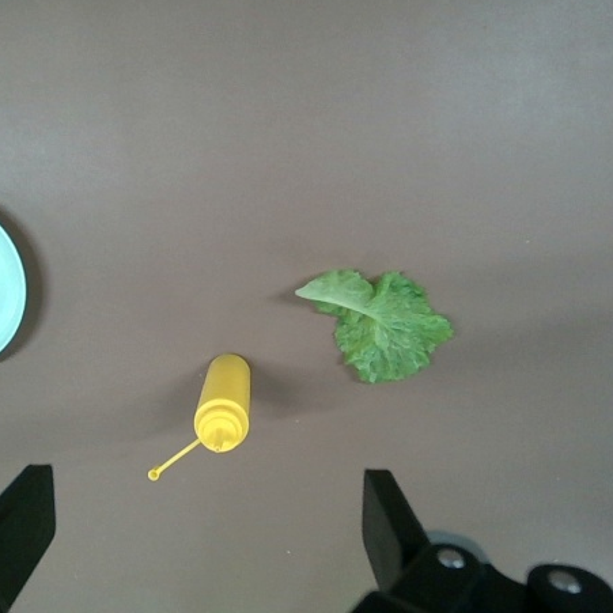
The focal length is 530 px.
the green lettuce leaf seen at (388, 328) depth (cm) = 55.4
lateral correction for the green lettuce leaf seen at (388, 328) = right
the yellow squeeze bottle seen at (224, 401) from gripper fingertips (cm) = 28.9
